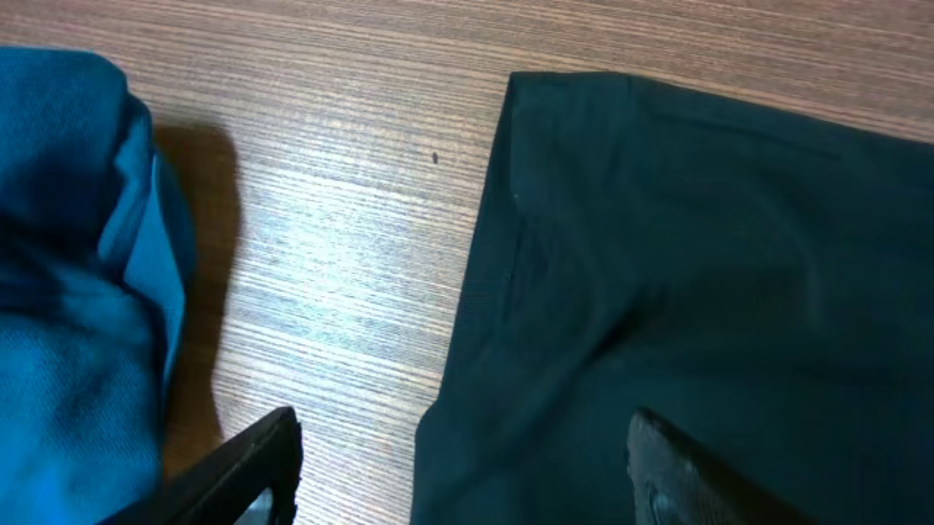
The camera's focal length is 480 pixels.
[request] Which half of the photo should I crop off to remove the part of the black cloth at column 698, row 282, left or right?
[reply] right
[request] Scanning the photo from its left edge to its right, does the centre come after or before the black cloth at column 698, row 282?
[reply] before
